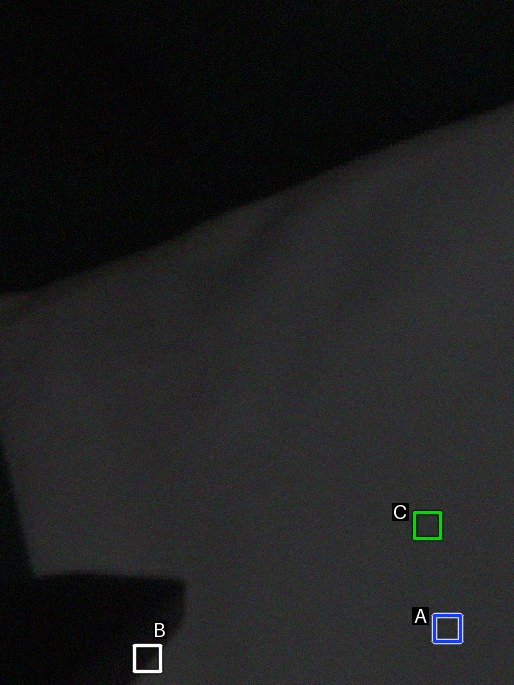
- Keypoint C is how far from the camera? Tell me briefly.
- Estimated at 16.3 cm.
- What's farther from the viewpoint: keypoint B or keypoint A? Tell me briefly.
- Farther: keypoint A
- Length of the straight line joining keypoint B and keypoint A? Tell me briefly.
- approx 7.7 cm
